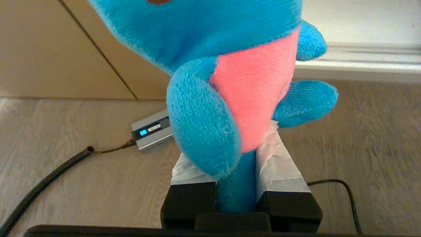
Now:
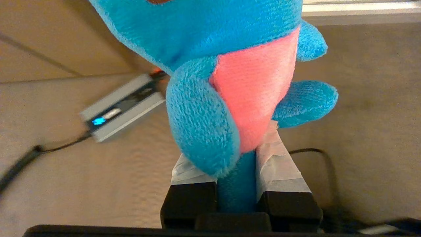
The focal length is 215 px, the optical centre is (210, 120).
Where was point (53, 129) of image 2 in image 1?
[105, 137]
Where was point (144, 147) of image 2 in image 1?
[174, 162]
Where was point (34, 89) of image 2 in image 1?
[100, 105]
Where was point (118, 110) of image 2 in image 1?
[159, 125]
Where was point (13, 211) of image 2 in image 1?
[54, 201]
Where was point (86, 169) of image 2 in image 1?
[121, 174]
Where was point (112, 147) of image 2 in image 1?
[148, 158]
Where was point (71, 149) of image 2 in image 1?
[114, 155]
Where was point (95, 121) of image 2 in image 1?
[140, 132]
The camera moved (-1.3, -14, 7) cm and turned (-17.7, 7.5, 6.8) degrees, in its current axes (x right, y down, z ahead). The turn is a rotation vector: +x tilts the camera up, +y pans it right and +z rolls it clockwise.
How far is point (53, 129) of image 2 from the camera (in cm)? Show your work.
In image 1: (105, 137)
Lens distortion: small
Without the rotation = (105, 137) rotated by (17.7, -7.5, -6.8) degrees = (64, 84)
Shift in y = 84 - 129 = -45 px
Pixels from centre = 84 - 120 = -36 px
Depth = (focal length * move down - pixels from centre * move ahead) / shift = (215 * (-14) - (-36) * 7) / (-45) = (-3010 - (-252)) / (-45) = -2758 / (-45) = 61.3 cm
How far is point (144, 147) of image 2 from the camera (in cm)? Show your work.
In image 1: (174, 162)
Lens distortion: small
Without the rotation = (174, 162) rotated by (17.7, -7.5, -6.8) degrees = (146, 101)
Shift in y = 101 - 147 = -46 px
Pixels from centre = 101 - 120 = -19 px
Depth = (focal length * move down - pixels from centre * move ahead) / shift = (215 * (-14) - (-19) * 7) / (-46) = (-3010 - (-133)) / (-46) = -2877 / (-46) = 62.5 cm
